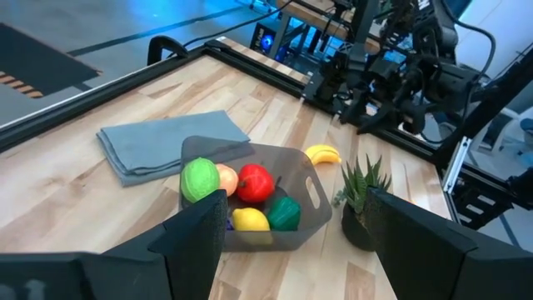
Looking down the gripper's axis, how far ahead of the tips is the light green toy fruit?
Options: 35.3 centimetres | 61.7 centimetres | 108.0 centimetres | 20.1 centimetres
20.1 centimetres
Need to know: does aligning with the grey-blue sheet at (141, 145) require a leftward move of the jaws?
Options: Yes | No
Yes
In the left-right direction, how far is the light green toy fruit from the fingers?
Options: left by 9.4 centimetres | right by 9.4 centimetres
left by 9.4 centimetres
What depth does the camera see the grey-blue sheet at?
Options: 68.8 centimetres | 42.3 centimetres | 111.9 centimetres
42.3 centimetres
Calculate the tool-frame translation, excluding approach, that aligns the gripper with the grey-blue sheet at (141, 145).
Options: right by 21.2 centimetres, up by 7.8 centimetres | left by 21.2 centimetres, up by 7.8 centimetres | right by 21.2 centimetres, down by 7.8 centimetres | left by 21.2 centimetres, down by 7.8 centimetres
left by 21.2 centimetres, down by 7.8 centimetres
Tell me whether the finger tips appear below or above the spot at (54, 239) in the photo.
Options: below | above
above
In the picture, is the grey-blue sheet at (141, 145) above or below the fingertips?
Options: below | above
above
